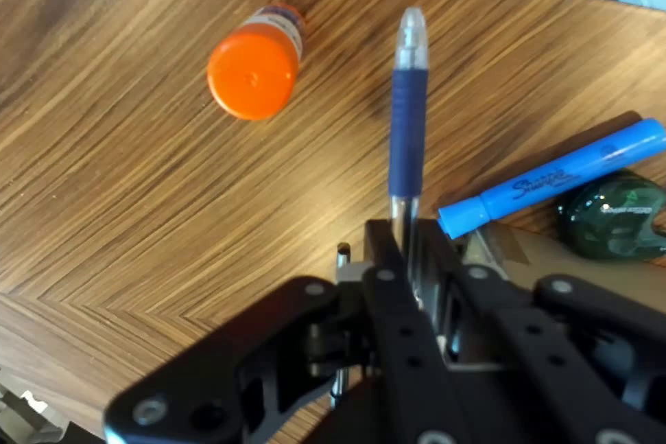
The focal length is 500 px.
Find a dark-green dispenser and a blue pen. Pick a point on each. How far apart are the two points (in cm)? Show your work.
Dark-green dispenser: pixel (611, 215), depth ≈ 26.5 cm
Blue pen: pixel (409, 132), depth ≈ 16.2 cm
Difference across the image ≈ 12.9 cm
Depth difference = 26.5 − 16.2 = 10.3 cm
Total distance = √(difference across the image² + depth difference²) = √(12.9² + 10.3²) = 16.5 cm
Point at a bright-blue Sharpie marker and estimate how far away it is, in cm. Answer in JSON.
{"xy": [552, 178], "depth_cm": 26.0}
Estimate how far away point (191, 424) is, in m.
0.083
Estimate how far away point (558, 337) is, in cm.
9.6
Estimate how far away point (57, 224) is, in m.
0.296
